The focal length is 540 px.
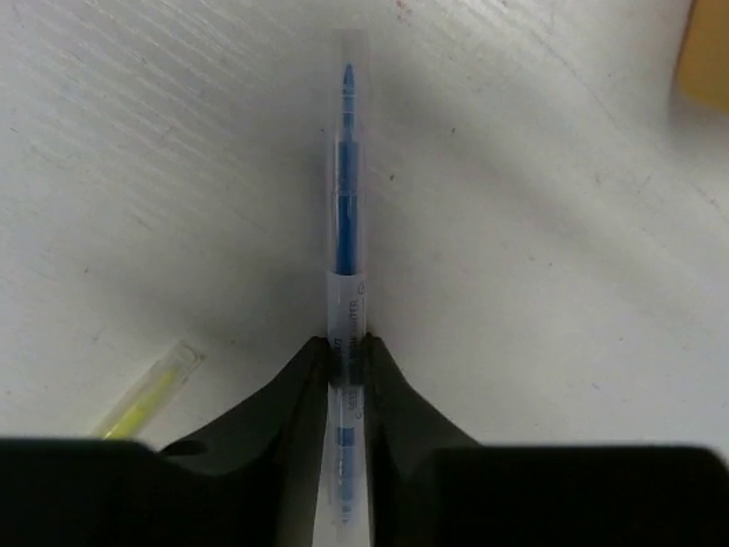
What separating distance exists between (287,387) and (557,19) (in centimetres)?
9.4

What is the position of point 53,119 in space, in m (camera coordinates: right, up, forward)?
(-0.068, 0.034, 0.119)

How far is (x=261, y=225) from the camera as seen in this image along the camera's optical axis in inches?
5.21

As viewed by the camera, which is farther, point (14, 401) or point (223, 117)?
point (14, 401)

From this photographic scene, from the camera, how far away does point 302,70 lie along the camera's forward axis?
11.7 centimetres

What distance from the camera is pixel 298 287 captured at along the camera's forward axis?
140 mm

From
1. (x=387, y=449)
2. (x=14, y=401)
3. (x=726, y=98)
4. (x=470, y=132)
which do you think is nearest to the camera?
(x=387, y=449)

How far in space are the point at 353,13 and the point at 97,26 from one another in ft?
0.17

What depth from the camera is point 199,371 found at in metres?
0.15

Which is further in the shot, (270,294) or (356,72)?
(270,294)

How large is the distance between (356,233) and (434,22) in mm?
50

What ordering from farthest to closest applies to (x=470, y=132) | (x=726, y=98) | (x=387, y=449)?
(x=470, y=132)
(x=726, y=98)
(x=387, y=449)

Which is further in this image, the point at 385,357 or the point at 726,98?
the point at 385,357

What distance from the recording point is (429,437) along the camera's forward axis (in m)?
0.08

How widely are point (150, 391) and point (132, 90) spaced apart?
0.271 ft

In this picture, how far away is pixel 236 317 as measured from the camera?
0.471 feet

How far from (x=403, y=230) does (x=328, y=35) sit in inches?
1.86

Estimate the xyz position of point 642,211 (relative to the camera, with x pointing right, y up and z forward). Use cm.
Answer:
(7.0, 1.5, 13.4)

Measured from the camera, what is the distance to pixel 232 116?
120mm

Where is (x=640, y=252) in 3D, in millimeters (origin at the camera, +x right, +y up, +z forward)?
(72, 5, 139)

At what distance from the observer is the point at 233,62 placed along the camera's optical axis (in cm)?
11.6

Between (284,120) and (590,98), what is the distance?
69 millimetres

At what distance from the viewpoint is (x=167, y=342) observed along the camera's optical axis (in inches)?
5.76
